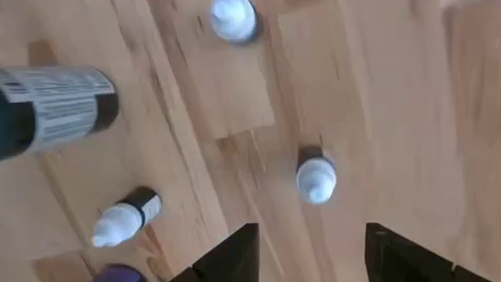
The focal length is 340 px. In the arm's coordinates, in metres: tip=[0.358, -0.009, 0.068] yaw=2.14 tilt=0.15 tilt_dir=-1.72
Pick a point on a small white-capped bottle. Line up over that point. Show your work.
Small white-capped bottle: pixel (316, 172)
Spot straight below the gripper: (318, 199)
Offset right in the image ≈ -0.001 m
Offset up in the image ≈ 0.011 m
Image right, in the arm's axes = (cos(yaw), sin(yaw)) = (cos(2.14), sin(2.14)) = (-0.539, 0.842)
Image up, in the arm's axes = (-sin(yaw), cos(yaw)) = (-0.842, -0.539)
Move = offset right × image right + offset up × image up = -0.001 × (-0.539, 0.842) + 0.011 × (-0.842, -0.539) = (-0.009, -0.007) m
Goal = tip + move = (0.358, -0.009) + (-0.009, -0.007) = (0.349, -0.016) m
Length of the move = √((-0.009)² + (-0.007)²) = 0.011 m
Lined up before the move (within 0.02 m)? 0.011 < 0.02, so yes
